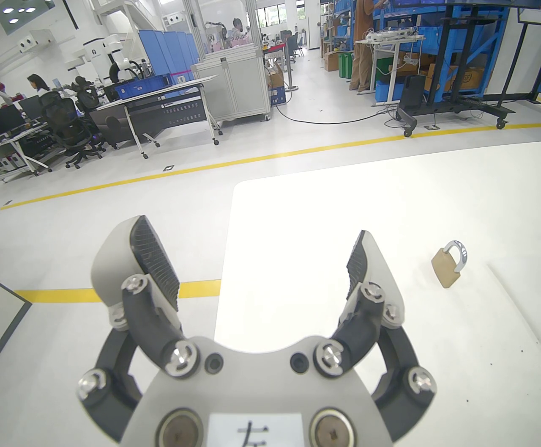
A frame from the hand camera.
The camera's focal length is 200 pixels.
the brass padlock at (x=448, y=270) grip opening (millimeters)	39
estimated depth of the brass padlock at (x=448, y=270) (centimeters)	25.4
